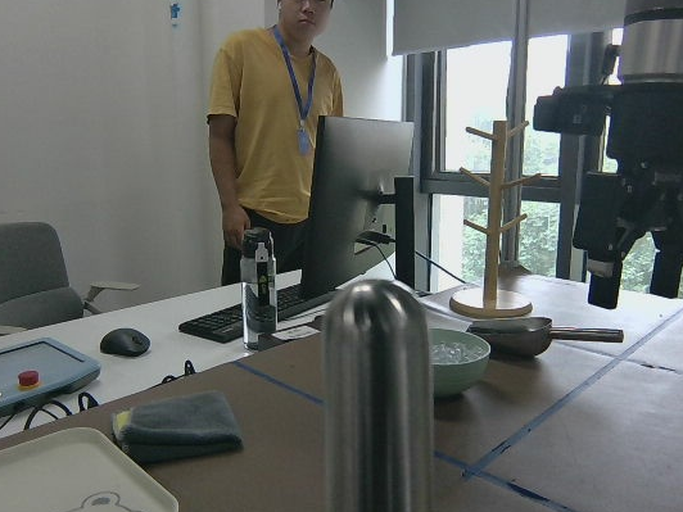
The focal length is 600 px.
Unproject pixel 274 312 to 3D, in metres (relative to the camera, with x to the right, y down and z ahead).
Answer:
(-0.135, 0.113, 1.191)

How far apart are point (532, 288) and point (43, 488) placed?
98.8cm

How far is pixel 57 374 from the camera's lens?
3.280 feet

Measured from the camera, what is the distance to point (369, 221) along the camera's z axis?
4.032 feet

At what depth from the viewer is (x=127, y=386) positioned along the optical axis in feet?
3.309

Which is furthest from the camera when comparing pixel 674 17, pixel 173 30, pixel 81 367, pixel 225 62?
pixel 173 30

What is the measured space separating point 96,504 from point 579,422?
1.667 ft

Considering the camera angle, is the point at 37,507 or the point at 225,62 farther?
the point at 225,62

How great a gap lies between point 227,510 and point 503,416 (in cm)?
33.6

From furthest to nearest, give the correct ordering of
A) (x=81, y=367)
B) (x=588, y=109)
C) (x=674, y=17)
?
(x=81, y=367) > (x=588, y=109) > (x=674, y=17)

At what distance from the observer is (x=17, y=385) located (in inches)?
37.51

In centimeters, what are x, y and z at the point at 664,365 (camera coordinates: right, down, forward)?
(45.3, 15.3, 84.2)

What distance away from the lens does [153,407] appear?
671 millimetres

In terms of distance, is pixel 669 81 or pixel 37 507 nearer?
pixel 669 81

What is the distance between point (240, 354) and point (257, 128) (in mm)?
954

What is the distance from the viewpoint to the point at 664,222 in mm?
457

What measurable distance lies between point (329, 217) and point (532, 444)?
1.805 ft

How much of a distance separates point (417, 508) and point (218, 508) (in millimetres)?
465

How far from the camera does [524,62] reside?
4.233ft

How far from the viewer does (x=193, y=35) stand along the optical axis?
96.44 inches

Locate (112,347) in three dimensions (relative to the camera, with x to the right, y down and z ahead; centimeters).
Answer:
(-44.7, 17.8, 116.3)

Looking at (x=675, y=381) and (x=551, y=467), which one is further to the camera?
(x=675, y=381)

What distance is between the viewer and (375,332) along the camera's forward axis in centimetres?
10.8
